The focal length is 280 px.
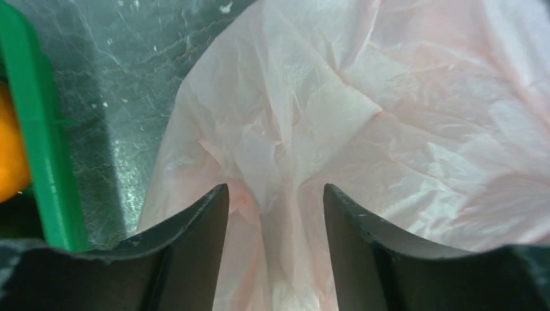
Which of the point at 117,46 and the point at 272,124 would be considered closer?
the point at 272,124

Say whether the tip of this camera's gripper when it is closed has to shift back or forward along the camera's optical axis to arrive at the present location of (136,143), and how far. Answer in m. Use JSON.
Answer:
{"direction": "forward", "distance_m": 0.065}

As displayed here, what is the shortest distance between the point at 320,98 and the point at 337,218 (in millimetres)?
77

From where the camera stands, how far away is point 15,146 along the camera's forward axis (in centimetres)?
14.9

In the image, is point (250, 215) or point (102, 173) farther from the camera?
point (102, 173)

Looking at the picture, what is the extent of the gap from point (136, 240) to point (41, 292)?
44 millimetres

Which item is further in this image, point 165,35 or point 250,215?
point 165,35

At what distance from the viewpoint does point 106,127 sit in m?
0.207

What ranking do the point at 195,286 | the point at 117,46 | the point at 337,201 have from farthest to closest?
1. the point at 117,46
2. the point at 337,201
3. the point at 195,286

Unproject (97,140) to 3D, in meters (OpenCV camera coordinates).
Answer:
(-0.135, -0.012, 0.206)

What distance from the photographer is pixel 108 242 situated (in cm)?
21.7

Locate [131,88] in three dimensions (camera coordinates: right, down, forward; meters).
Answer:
(-0.111, -0.051, 0.209)

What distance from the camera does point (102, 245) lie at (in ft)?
0.706

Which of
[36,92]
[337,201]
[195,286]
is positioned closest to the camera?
[195,286]

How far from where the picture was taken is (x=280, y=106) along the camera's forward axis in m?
0.161

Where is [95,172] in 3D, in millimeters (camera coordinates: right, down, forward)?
(-138, 11, 208)

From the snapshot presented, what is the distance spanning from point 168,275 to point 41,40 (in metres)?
0.210

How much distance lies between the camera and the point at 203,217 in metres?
0.098

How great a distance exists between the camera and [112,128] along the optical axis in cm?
20.8

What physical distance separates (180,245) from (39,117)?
0.125m

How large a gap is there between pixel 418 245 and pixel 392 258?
1.5 centimetres

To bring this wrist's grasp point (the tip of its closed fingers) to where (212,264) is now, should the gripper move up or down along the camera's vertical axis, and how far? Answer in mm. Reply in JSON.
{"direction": "down", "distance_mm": 25}

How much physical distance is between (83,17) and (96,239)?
162 millimetres

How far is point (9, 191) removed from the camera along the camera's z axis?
0.503ft

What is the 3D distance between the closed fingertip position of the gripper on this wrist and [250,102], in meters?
0.053

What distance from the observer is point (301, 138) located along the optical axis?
0.163 m

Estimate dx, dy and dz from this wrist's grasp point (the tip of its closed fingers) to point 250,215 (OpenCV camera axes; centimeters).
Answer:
(-1.6, 1.7, 1.7)
